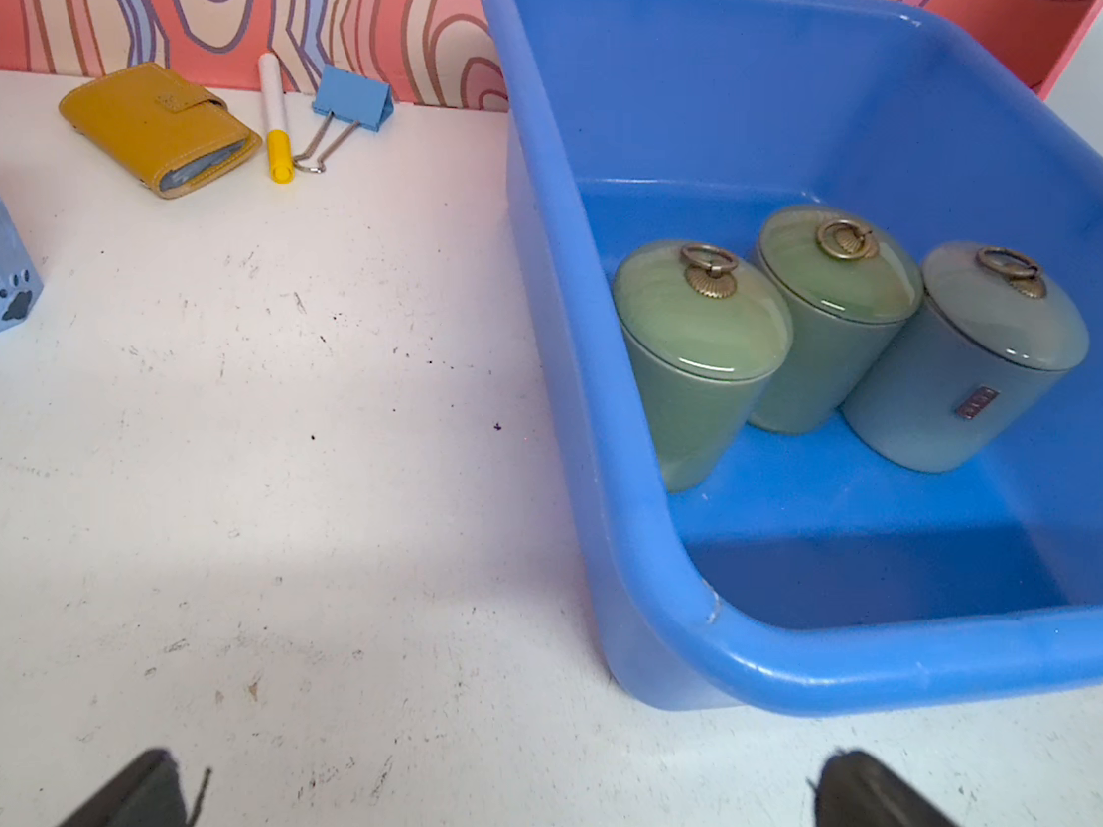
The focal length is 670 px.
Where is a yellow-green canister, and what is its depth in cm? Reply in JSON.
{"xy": [843, 270], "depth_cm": 30.5}
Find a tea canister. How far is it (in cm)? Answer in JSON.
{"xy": [995, 337], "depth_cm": 30.0}
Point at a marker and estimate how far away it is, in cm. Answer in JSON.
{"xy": [267, 64], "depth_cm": 49.0}
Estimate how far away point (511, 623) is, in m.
0.282
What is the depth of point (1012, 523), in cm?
35.1
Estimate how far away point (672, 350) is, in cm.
26.8
